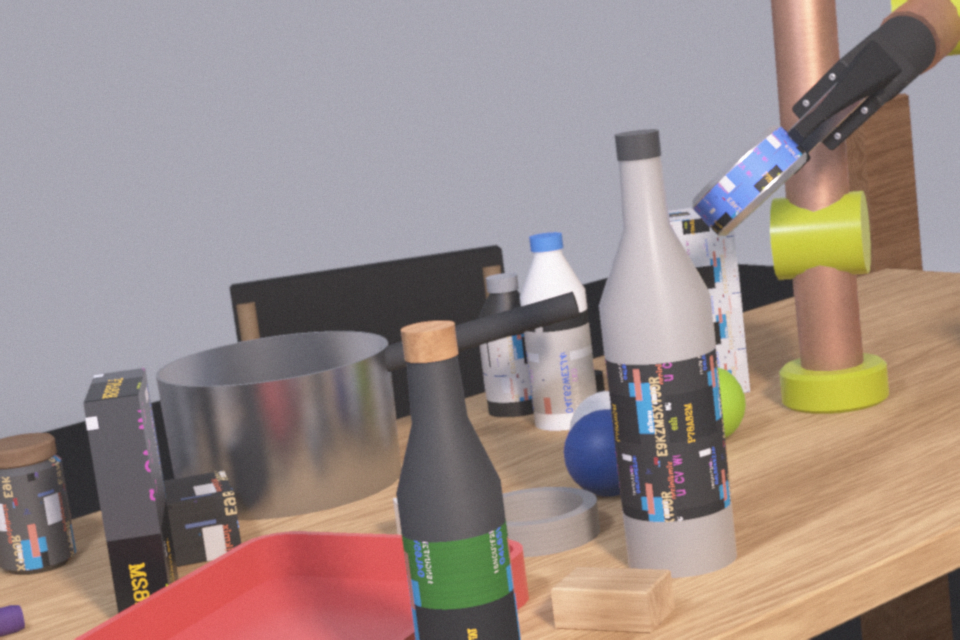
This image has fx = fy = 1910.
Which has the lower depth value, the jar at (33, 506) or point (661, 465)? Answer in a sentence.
Of the jar at (33, 506) and point (661, 465), the lower depth value goes to point (661, 465).
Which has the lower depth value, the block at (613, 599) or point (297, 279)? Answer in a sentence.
Of the block at (613, 599) and point (297, 279), the lower depth value goes to the block at (613, 599).
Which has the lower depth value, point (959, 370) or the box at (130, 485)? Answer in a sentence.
Of point (959, 370) and the box at (130, 485), the lower depth value goes to the box at (130, 485).
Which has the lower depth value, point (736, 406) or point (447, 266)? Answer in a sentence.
Of point (736, 406) and point (447, 266), the lower depth value goes to point (736, 406).
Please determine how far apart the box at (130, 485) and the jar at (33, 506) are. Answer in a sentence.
Between the box at (130, 485) and the jar at (33, 506), the distance is 19 cm.
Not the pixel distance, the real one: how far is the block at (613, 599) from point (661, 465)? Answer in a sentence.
The real-world distance between the block at (613, 599) and point (661, 465) is approximately 12 cm.
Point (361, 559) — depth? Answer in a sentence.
The camera's distance to point (361, 559) comes out to 137 cm.
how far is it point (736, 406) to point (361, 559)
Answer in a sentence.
In the real scene, point (736, 406) and point (361, 559) are separated by 40 cm, point to point.
